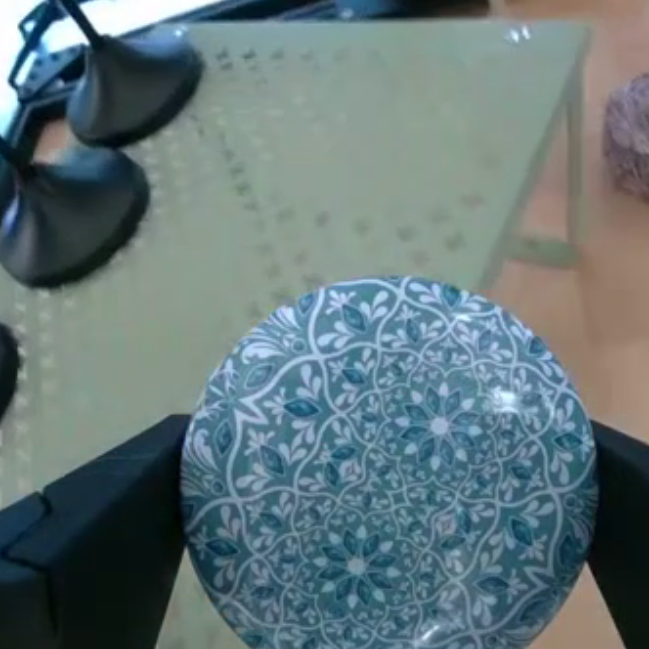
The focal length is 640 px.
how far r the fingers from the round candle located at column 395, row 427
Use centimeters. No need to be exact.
~2 cm
